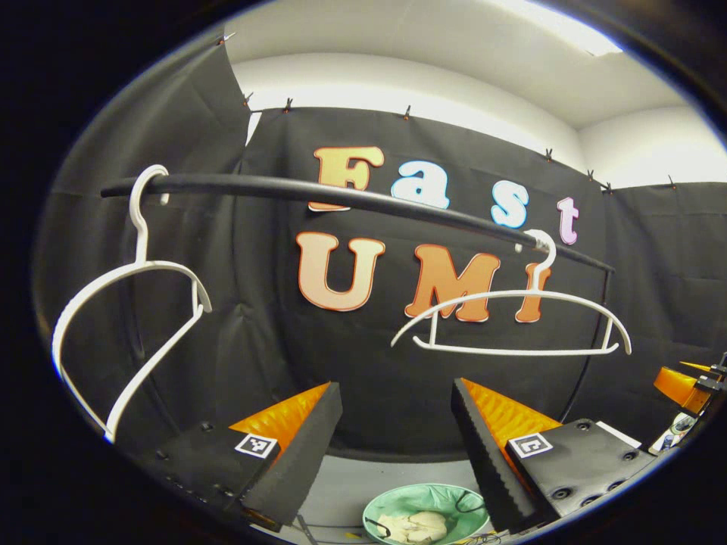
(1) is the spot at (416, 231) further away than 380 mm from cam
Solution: Yes
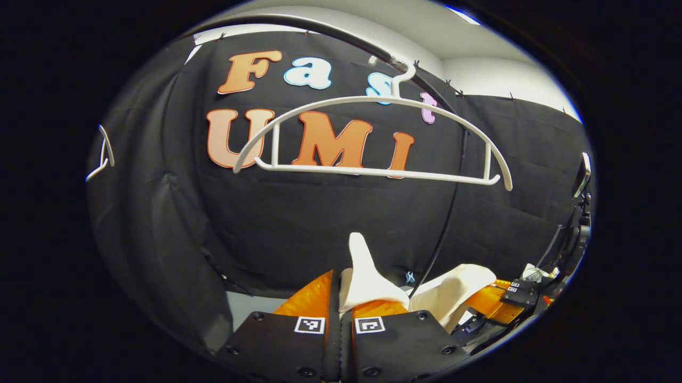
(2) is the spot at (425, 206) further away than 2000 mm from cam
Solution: No
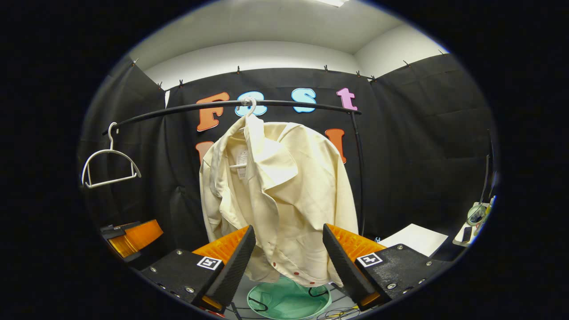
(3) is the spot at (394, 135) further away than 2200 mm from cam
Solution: No
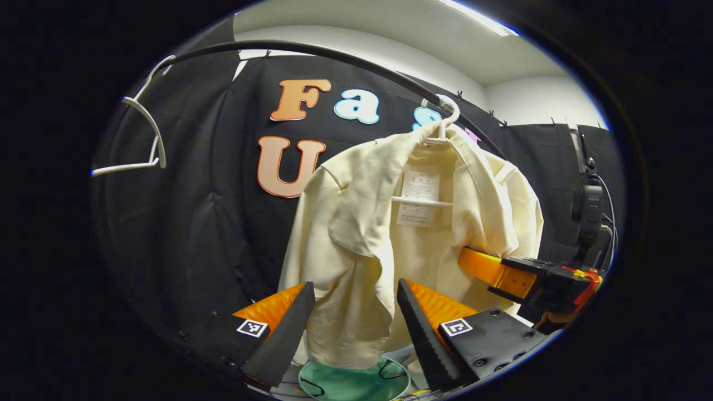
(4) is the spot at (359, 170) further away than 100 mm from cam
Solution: Yes
